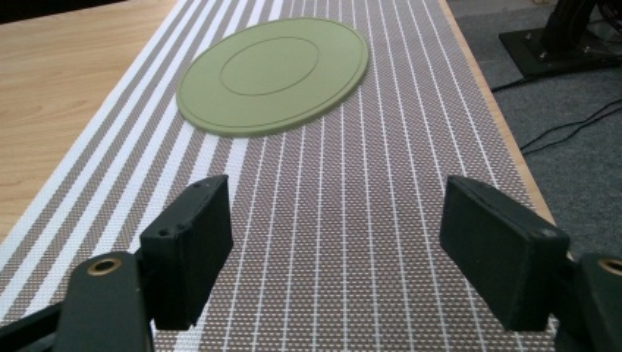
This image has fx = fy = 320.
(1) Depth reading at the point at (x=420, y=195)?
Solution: about 164 mm
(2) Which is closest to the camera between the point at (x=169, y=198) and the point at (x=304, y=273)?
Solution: the point at (x=304, y=273)
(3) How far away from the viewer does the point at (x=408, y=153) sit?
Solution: about 184 mm
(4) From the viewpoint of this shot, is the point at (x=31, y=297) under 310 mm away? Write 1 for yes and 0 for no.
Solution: 1
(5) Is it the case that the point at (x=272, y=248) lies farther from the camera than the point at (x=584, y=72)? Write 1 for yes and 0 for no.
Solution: 0
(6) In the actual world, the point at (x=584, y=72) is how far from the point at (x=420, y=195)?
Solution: about 1404 mm
